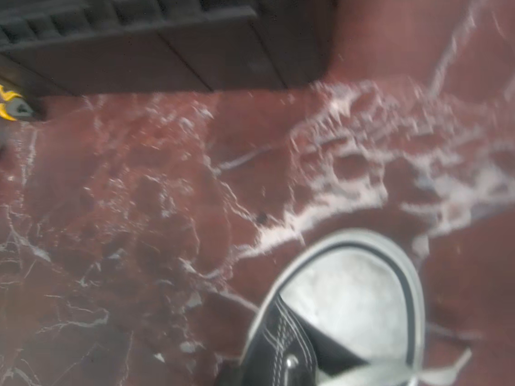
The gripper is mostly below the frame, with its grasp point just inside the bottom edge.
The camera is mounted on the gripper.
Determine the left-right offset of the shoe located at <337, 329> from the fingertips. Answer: 4cm to the right
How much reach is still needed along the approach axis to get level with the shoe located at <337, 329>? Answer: 5cm
